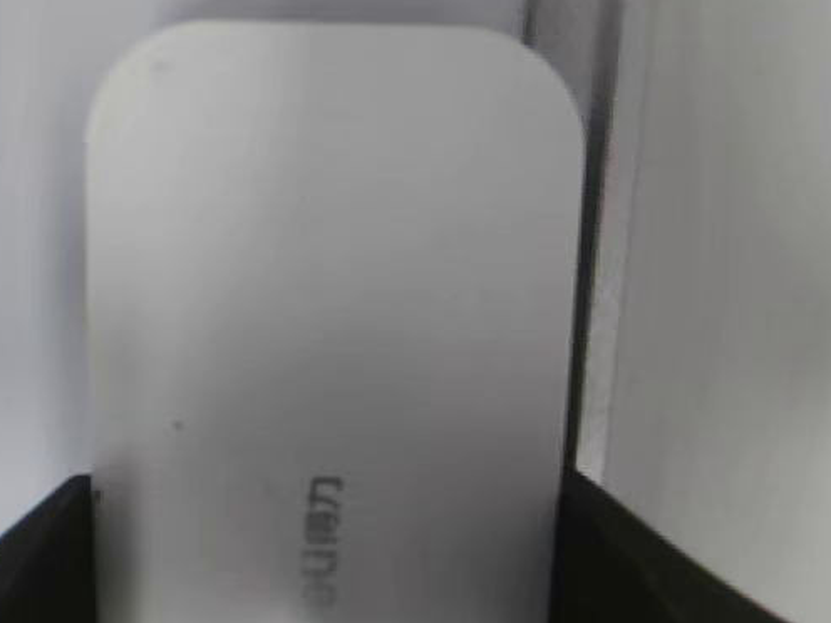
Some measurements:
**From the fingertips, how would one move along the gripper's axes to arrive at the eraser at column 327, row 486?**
Right: 0.1 cm / up: 1.2 cm / back: 0.8 cm

